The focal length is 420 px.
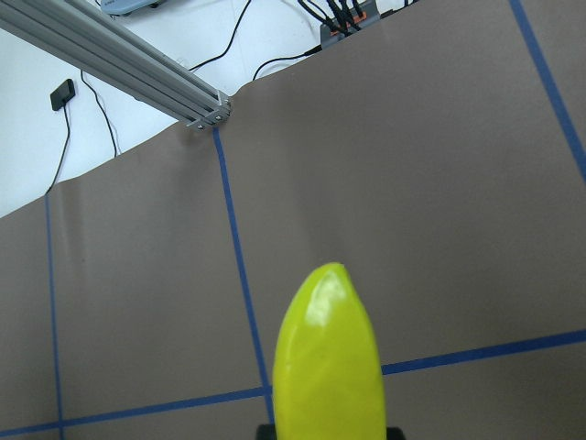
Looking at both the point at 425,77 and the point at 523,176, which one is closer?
the point at 523,176

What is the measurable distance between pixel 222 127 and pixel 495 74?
1.153ft

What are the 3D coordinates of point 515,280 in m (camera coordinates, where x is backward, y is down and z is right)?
(-0.405, 0.060, 0.213)

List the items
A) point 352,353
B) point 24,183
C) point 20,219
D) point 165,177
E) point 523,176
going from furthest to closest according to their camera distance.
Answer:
1. point 24,183
2. point 20,219
3. point 165,177
4. point 523,176
5. point 352,353

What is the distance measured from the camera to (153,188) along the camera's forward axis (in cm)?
63.9

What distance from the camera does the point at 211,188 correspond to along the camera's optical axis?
58.9cm

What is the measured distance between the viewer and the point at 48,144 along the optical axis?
0.96 meters

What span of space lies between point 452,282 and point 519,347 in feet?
0.27

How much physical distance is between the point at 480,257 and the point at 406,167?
124mm

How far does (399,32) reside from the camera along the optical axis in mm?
503

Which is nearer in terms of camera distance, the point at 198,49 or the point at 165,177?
the point at 165,177

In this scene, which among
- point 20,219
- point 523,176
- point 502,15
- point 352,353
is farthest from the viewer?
point 20,219

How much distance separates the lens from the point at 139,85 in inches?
20.31

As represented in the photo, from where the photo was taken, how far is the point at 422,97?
0.48 m

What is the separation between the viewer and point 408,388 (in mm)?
431

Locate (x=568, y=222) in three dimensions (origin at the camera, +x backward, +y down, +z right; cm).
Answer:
(-39.4, 0.4, 25.7)

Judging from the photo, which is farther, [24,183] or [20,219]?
[24,183]

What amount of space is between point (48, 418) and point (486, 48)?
0.80 metres

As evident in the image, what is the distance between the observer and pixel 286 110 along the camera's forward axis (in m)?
0.56

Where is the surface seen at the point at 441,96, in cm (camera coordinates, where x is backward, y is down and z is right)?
(-46.8, -13.5, 16.4)

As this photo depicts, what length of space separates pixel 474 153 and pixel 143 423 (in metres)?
0.54

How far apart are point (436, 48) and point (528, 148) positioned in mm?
155

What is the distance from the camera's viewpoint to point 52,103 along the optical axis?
0.96 m
